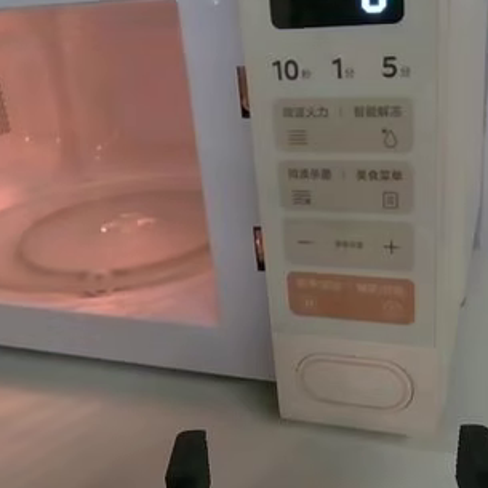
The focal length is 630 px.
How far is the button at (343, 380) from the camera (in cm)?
30.9
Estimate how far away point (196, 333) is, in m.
0.350
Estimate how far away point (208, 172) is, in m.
0.286
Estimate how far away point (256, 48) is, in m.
0.256
